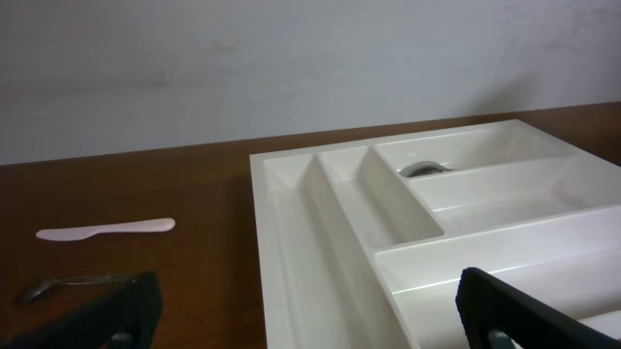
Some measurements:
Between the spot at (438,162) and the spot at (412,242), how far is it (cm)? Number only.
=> 24.6
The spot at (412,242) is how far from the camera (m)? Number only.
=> 0.276
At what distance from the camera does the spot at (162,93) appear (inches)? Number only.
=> 21.5
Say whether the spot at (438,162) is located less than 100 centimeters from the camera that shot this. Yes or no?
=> Yes.
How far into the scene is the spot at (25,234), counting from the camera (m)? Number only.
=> 0.394
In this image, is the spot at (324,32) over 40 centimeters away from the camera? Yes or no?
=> Yes.
